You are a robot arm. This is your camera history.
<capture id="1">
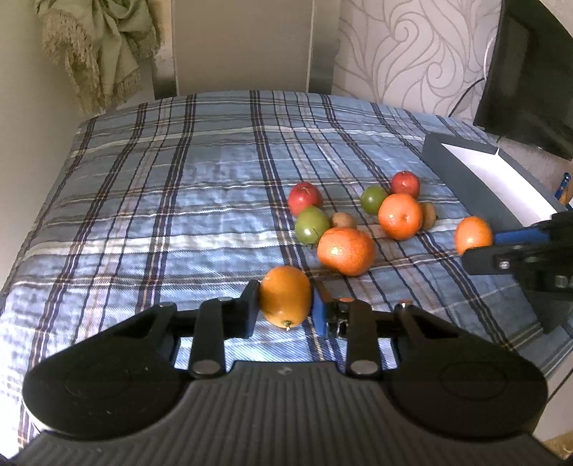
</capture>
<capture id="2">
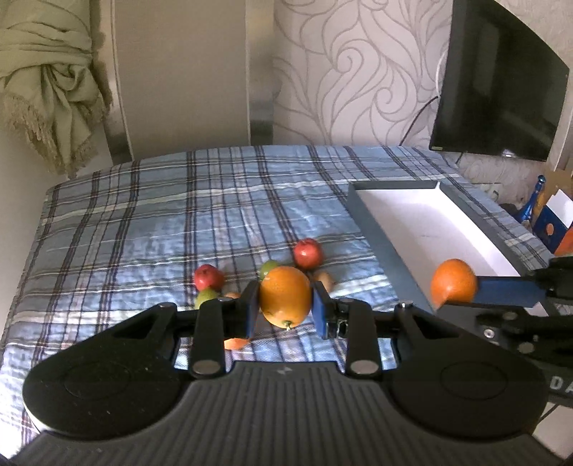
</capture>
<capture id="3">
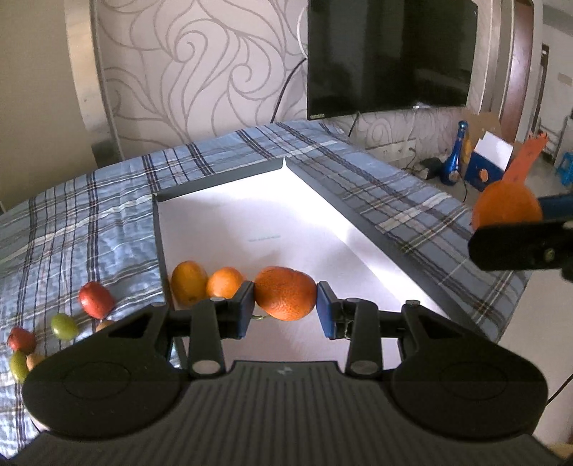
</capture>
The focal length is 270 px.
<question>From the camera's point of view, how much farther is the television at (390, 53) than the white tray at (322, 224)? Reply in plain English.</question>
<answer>About 13.2 in further away.</answer>
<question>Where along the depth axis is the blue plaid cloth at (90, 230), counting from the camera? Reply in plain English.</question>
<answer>Around 11.6 in.</answer>
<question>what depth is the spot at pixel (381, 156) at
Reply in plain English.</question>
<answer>About 37.9 in from the camera.</answer>
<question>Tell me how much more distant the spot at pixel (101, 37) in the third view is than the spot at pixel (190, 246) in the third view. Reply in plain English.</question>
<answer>2.9 in behind.</answer>
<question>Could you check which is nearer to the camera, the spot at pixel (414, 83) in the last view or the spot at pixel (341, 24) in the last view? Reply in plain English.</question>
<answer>The spot at pixel (341, 24) in the last view is the nearer one.</answer>
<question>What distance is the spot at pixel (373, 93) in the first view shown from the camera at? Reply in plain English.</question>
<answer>Its depth is about 23.7 in.</answer>
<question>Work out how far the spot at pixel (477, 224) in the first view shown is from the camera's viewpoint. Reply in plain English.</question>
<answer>Maybe 6.1 in.</answer>
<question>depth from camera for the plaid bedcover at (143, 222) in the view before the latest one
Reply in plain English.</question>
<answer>It's roughly 13.9 in from the lens.</answer>
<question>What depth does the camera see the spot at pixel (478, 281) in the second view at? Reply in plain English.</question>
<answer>Roughly 5.2 in from the viewpoint.</answer>
